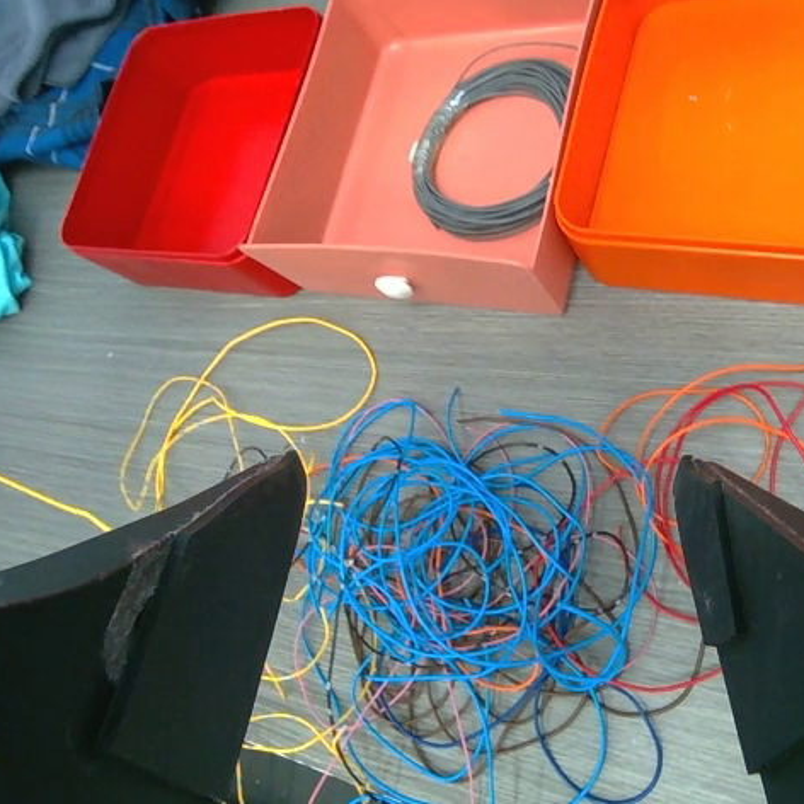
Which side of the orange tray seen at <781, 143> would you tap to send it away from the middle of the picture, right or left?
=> Left.
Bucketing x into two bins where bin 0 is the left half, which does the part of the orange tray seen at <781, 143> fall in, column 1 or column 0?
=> Column 1.
